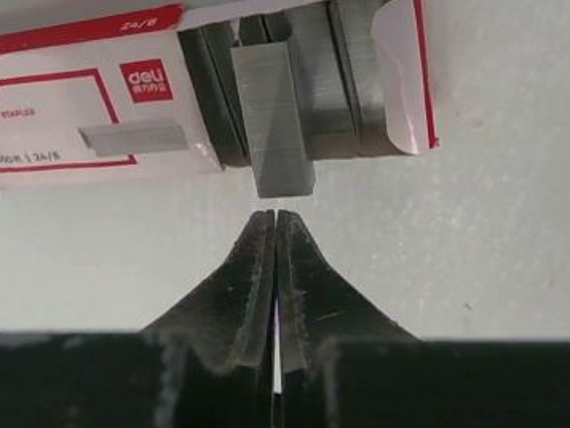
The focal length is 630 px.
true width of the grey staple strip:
1.3 centimetres
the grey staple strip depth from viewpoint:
14.1 centimetres
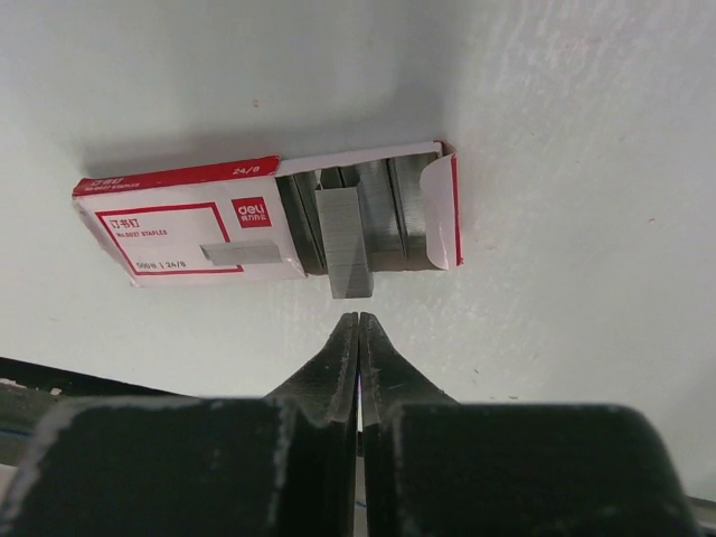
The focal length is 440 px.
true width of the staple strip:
1.3 centimetres
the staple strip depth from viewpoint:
14.0 centimetres
